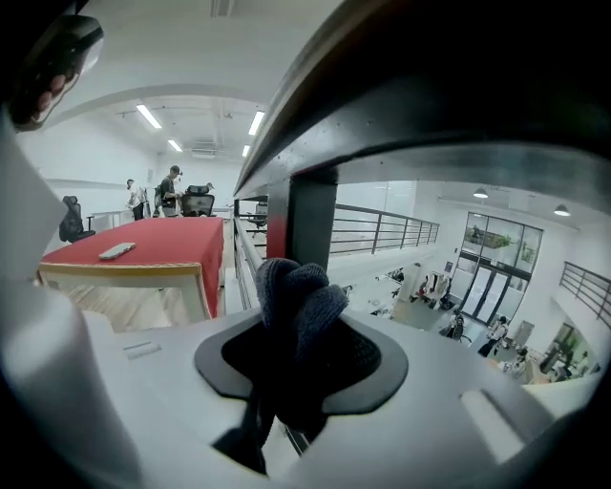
Q: Tell which is farther away: the spot at pixel (350, 260) or the spot at pixel (430, 302).
A: the spot at pixel (430, 302)
Q: Distance from the spot at pixel (420, 188) to the spot at pixel (372, 241) (meters)?
A: 2.70 m
Q: Distance between the spot at pixel (430, 302) and the spot at pixel (350, 260) please
Use meters.
A: 5.53 m
Q: Distance of the spot at pixel (190, 235) from the lens (meters)?
A: 0.59 m
Q: So how far away from us is the spot at pixel (420, 188) in this picture (meters)?
A: 3.41 m
